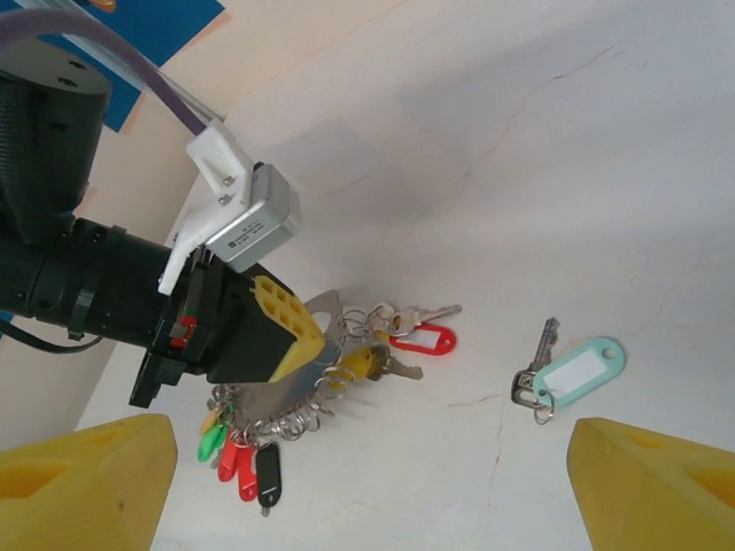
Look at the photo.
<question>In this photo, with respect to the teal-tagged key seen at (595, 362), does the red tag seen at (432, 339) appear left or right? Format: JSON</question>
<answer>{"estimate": "left"}</answer>
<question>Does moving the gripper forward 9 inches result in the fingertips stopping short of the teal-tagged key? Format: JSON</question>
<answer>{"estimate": false}</answer>
